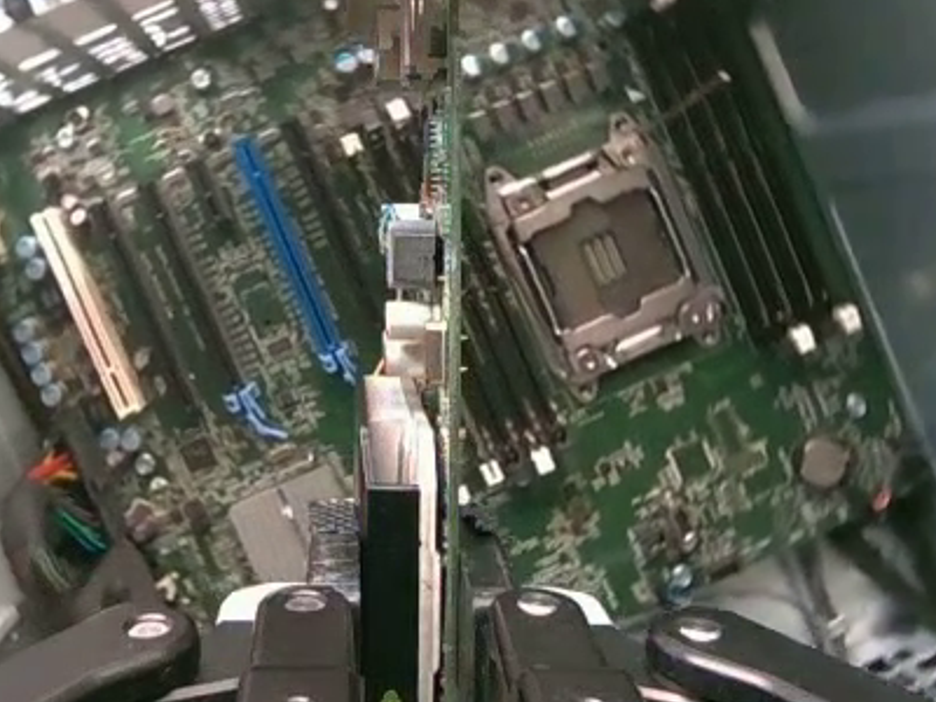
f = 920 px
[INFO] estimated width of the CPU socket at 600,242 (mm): 77
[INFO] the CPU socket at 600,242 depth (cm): 37.4
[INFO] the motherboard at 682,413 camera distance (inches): 14.9
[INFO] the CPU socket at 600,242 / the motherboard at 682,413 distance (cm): 7.8
